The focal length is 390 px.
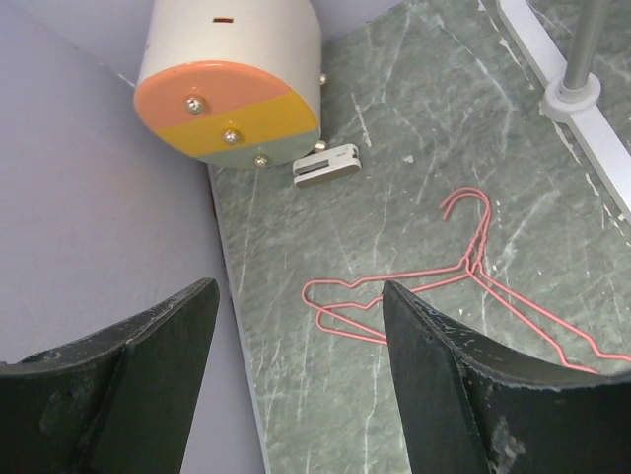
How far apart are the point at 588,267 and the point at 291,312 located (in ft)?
1.238

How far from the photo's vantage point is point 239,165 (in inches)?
24.57

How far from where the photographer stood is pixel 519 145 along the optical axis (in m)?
0.494

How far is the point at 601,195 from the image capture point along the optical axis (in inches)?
17.40

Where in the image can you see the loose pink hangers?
(471,264)

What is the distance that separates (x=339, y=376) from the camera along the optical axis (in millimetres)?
517

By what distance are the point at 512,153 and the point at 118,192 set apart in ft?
1.704

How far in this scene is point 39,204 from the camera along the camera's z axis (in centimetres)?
40.6

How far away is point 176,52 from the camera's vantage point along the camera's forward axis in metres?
0.423

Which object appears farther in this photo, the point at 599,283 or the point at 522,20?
the point at 522,20

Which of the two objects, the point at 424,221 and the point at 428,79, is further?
the point at 428,79

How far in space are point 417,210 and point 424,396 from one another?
44.6 cm

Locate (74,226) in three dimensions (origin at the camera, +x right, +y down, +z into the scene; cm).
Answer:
(-27.2, -1.5, 43.4)

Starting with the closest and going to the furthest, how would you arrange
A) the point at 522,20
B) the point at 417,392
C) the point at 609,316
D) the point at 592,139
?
the point at 417,392 < the point at 609,316 < the point at 592,139 < the point at 522,20

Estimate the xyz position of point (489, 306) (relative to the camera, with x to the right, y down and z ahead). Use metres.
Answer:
(0.211, 0.081, 0.463)

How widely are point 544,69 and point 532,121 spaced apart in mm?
65

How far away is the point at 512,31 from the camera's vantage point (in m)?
0.524

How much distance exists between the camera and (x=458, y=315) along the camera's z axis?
0.474m
